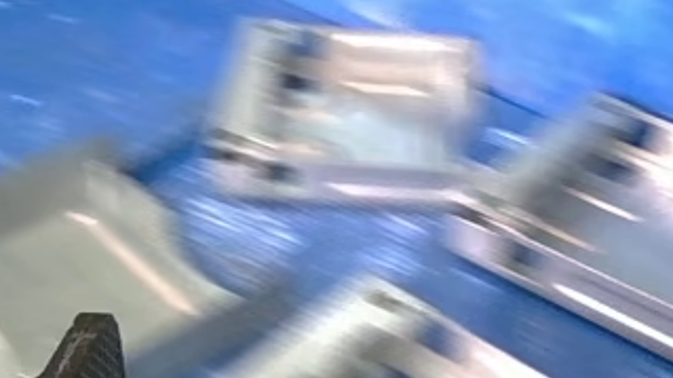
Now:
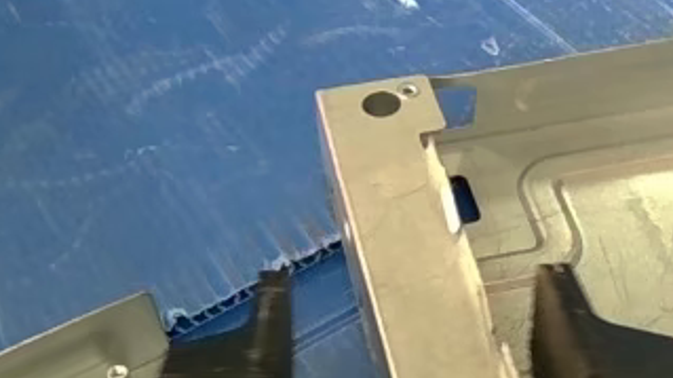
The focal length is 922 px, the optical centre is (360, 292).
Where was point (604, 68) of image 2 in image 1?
[28, 182]
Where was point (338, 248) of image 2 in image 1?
out of view
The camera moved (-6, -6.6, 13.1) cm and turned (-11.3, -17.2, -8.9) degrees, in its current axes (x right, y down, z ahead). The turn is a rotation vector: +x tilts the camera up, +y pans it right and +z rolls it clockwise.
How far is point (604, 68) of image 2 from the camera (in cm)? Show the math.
Match in image 1: (28, 182)
Lens distortion: small
Corrected for the turn = (28, 182) rotated by (11.3, 17.2, 8.9) degrees = (344, -27)
Disparity in x = 344 − 604 = -260 px
Pixels from centre = 344 − 360 = -16 px
Depth = (focal length × move right − pixels from centre × move ahead) ÷ disparity = (922 × (-6) − (-16) × 13.1) ÷ (-260) = (-5532 − (-209.6)) ÷ (-260) = -5322.4 ÷ (-260) = 20.5 cm
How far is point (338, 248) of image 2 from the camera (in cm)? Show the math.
Match in image 1: out of view, so can't triangulate
Depth by eye ≈ 20.4 cm
